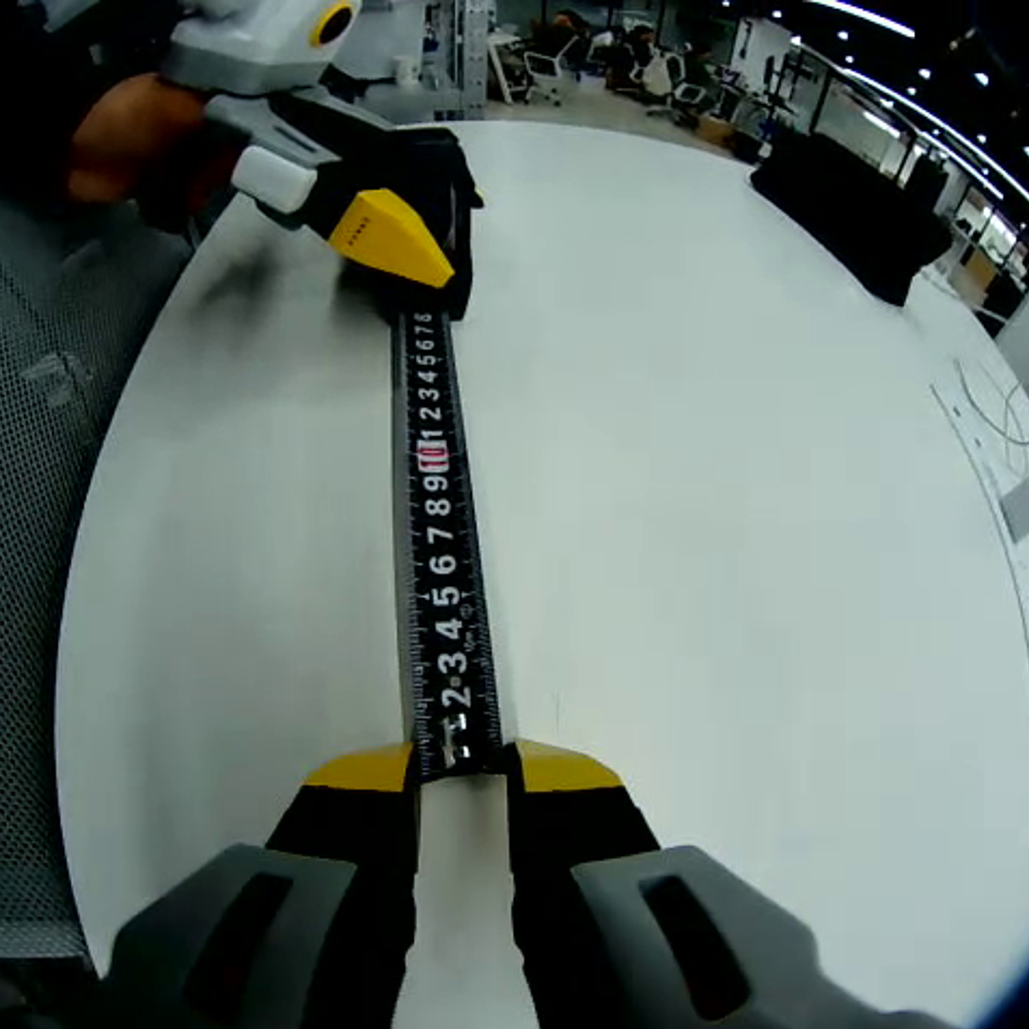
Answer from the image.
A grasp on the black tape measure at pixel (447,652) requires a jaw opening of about 2.2 centimeters.
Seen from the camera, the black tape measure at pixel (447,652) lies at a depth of 12.6 centimeters.
